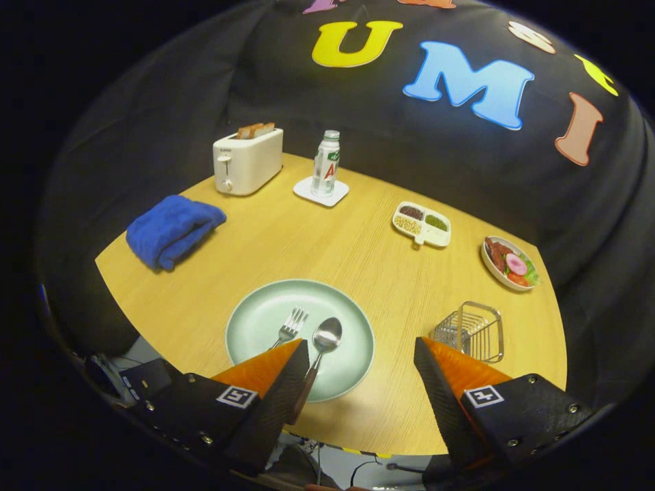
* **the spoon near (324, 341) range from camera:** 11.2 inches
* **camera-nearest of the pale green plate near (259, 317) and the white toaster near (247, 161):** the pale green plate
* **camera depth of the wooden bench near (348, 252):** 17.3 inches
* **distance from camera to the bottle near (326, 164):** 20.6 inches
* **the bottle near (326, 164)–the fork near (291, 325) distance:** 16.8 inches
* **the white coaster near (325, 200) depth (from camera):** 22.6 inches
* **closest between the point at (394, 216) and the fork near (291, 325):** the fork near (291, 325)
* **closest between the point at (213, 342) and the point at (279, 237):** the point at (213, 342)
